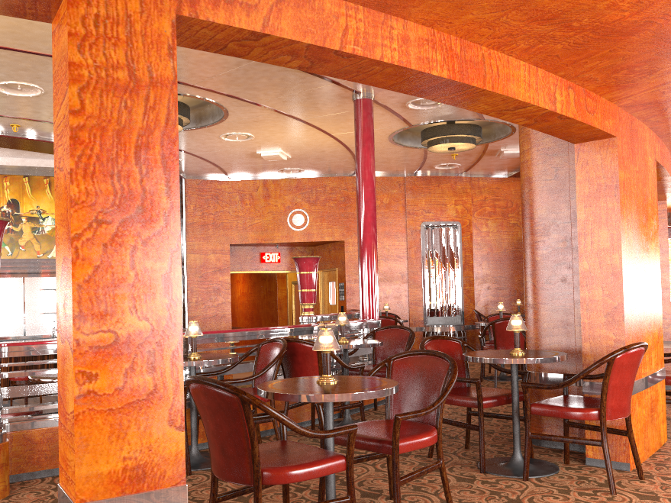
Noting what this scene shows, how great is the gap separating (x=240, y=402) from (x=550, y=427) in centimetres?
302

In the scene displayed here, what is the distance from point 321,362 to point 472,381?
1.20 m

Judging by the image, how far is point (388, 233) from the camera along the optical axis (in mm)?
11797

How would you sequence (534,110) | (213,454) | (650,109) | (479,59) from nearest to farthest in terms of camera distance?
(213,454) → (479,59) → (534,110) → (650,109)

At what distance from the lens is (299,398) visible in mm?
2753

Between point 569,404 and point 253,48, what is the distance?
2740mm

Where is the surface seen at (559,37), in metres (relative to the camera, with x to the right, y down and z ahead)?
(1.00, -0.96, 3.10)

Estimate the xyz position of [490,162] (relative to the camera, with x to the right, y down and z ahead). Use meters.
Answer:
(2.52, -1.44, 11.17)

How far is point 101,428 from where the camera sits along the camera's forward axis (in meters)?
1.99

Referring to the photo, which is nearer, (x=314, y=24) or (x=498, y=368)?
(x=314, y=24)

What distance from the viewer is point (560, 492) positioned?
12.2 feet

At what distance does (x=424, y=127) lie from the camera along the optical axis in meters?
9.49

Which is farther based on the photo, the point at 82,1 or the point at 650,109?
the point at 650,109

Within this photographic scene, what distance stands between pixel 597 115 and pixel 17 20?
161 inches

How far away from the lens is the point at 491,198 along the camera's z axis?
12250 mm

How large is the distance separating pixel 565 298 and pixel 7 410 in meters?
3.79

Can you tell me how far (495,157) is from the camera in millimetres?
10734

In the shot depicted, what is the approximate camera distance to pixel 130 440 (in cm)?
204

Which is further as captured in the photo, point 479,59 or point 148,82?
point 479,59

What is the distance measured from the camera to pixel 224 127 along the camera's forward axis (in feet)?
27.2

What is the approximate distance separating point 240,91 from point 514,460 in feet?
14.7

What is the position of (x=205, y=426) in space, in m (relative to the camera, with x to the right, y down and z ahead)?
(-0.54, 0.72, 2.76)

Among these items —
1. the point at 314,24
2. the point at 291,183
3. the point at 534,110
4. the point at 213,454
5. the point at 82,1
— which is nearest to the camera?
the point at 82,1
